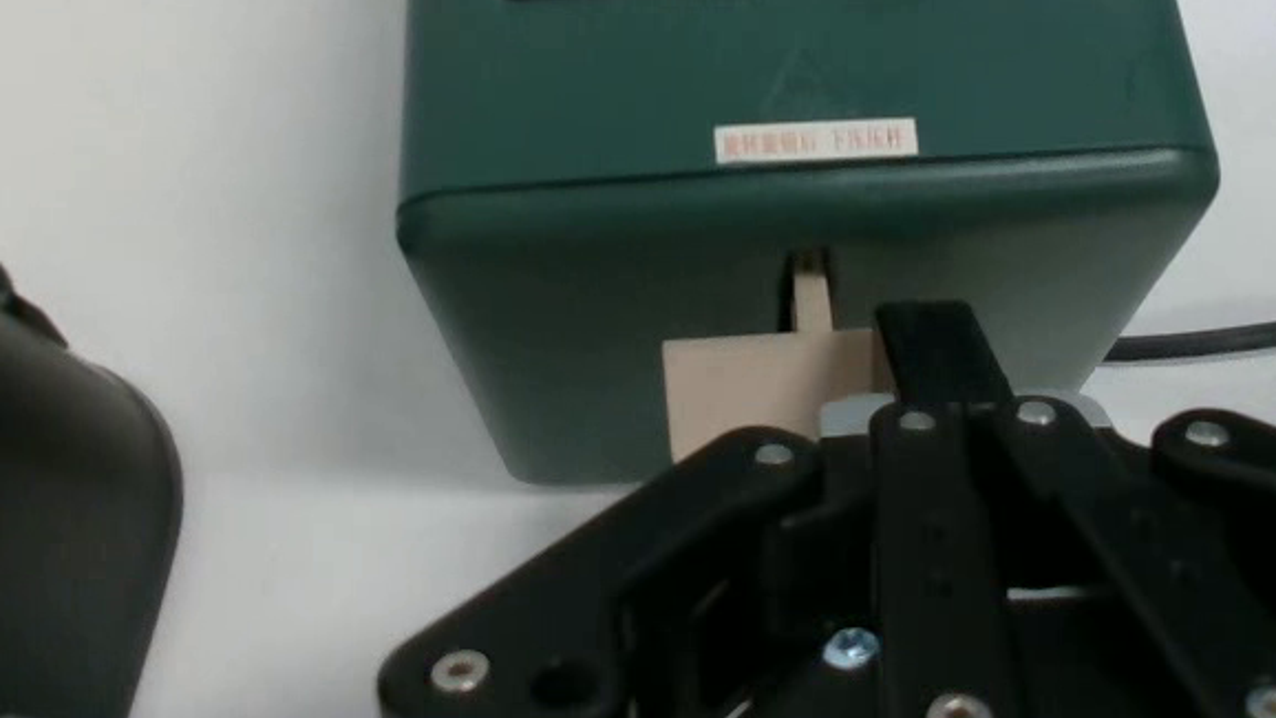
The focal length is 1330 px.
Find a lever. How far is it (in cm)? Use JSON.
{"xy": [740, 392], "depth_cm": 19.9}
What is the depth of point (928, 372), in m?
0.167
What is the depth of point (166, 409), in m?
0.344
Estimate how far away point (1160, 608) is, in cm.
10.6
